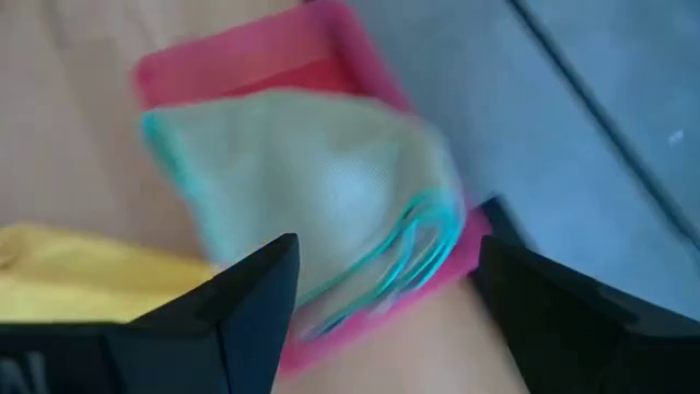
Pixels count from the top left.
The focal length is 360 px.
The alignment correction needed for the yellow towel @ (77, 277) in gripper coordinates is 22.0 cm to the left and 10.2 cm down.
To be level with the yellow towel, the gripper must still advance 13.8 cm.
